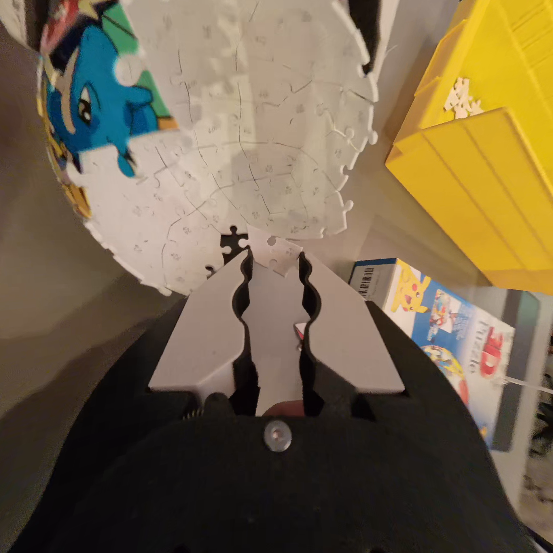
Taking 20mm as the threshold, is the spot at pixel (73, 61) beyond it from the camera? yes
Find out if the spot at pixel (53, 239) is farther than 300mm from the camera no
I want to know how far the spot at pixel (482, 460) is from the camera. 50mm
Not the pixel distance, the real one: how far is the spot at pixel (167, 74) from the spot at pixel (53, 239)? 109mm
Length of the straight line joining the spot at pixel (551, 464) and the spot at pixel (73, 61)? 3909mm
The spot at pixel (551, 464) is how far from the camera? 2220mm
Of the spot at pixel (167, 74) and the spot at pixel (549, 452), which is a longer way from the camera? the spot at pixel (549, 452)
